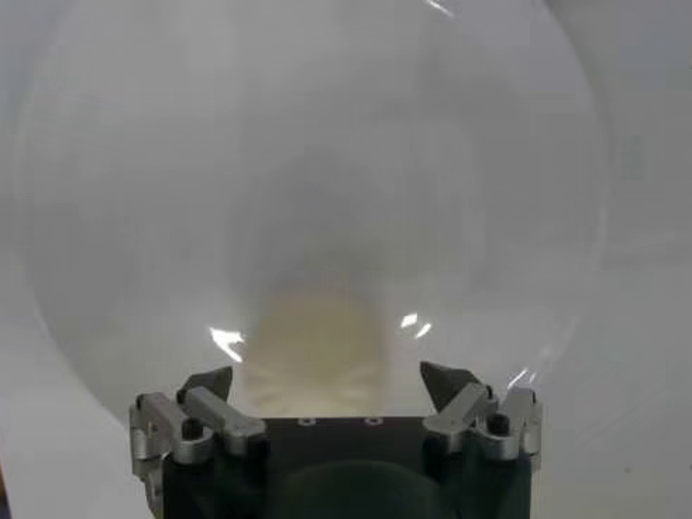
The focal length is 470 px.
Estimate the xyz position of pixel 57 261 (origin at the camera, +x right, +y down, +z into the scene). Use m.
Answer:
(-0.156, 0.001, 0.237)

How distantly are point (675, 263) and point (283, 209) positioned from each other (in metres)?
0.237

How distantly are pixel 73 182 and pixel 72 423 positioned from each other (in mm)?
148

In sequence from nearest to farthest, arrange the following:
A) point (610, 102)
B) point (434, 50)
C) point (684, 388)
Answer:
1. point (434, 50)
2. point (610, 102)
3. point (684, 388)

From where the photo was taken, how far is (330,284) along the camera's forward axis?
27.4cm

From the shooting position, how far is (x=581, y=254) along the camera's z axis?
25.8cm

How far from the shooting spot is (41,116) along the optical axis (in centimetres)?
22.2

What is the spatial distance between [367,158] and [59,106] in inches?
6.41

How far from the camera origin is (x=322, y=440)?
0.153 meters

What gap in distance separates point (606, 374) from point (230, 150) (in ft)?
0.873

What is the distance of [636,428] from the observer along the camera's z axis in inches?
12.11

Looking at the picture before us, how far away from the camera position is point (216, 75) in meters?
0.244

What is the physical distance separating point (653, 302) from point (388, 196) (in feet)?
0.578

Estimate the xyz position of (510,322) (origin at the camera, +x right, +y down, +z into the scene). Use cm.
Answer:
(9.5, 3.7, 27.7)

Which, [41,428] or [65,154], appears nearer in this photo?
[65,154]

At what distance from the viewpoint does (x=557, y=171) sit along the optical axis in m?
0.258

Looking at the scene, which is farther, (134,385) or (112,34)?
(134,385)

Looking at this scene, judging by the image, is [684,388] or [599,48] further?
[684,388]

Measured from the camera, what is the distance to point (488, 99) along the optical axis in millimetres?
259

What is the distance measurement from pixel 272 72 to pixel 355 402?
0.197m

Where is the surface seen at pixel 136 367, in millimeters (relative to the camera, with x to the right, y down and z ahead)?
(-123, 63, 260)

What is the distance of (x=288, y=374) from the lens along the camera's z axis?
0.929 ft

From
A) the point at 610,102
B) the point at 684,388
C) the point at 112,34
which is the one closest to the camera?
the point at 112,34
